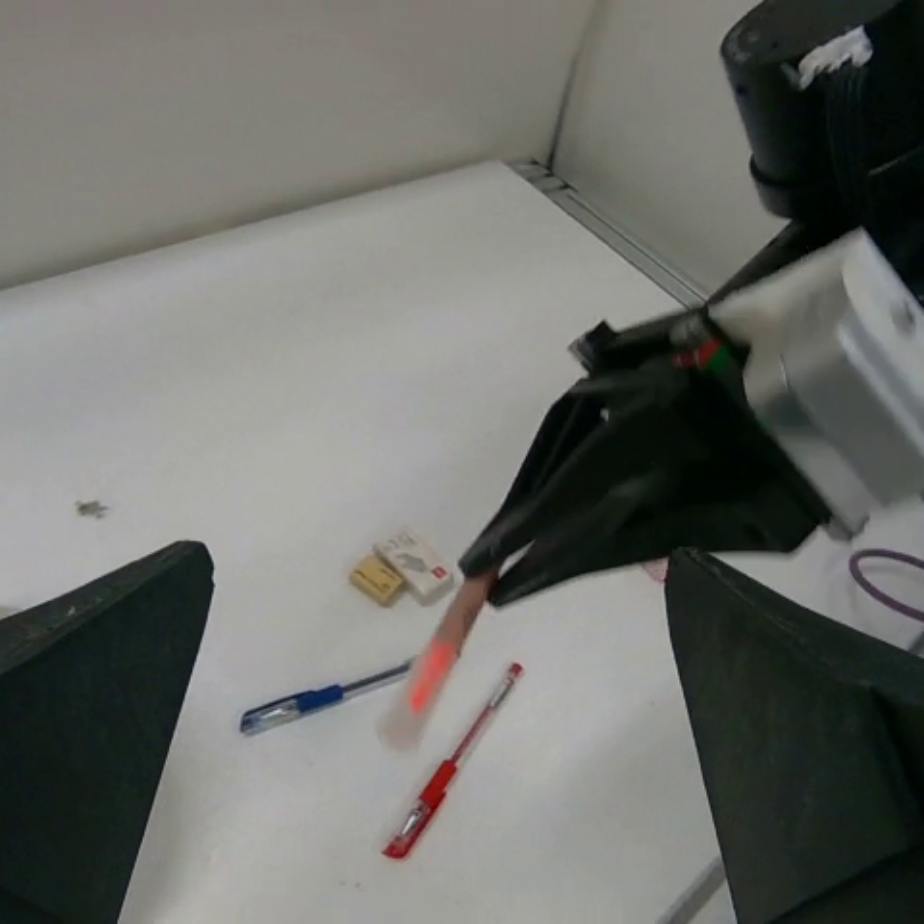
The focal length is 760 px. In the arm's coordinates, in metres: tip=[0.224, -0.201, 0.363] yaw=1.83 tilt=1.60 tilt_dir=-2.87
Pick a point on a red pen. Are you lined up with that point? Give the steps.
Red pen: pixel (434, 794)
Where the gripper would land if lowered straight down: (337, 919)
Gap right in the image ≈ 0.050 m
Gap up in the image ≈ 0.067 m
Image right, in the arm's axes = (cos(yaw), sin(yaw)) = (cos(1.83), sin(1.83)) = (-0.256, 0.967)
Image up, in the arm's axes = (-sin(yaw), cos(yaw)) = (-0.967, -0.256)
Move = gap right × image right + gap up × image up = 0.050 × (-0.256, 0.967) + 0.067 × (-0.967, -0.256) = (-0.078, 0.031) m
Goal = tip + move = (0.224, -0.201) + (-0.078, 0.031) = (0.146, -0.170) m
Length of the move = √((-0.078)² + 0.031²) = 0.084 m
Lined up (within 0.02 m)? 0.084 ≥ 0.02, so no
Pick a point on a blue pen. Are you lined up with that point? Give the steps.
Blue pen: pixel (291, 707)
Where the gripper would land if lowered straight down: (337, 919)
Gap right in the image ≈ -0.042 m
Gap up in the image ≈ 0.112 m
Image right, in the arm's axes = (cos(yaw), sin(yaw)) = (cos(1.83), sin(1.83)) = (-0.256, 0.967)
Image up, in the arm's axes = (-sin(yaw), cos(yaw)) = (-0.967, -0.256)
Move = gap right × image right + gap up × image up = -0.042 × (-0.256, 0.967) + 0.112 × (-0.967, -0.256) = (-0.098, -0.069) m
Goal = tip + move = (0.224, -0.201) + (-0.098, -0.069) = (0.126, -0.270) m
Length of the move = √((-0.098)² + (-0.069)²) = 0.120 m
Lined up (within 0.02 m)? 0.120 ≥ 0.02, so no
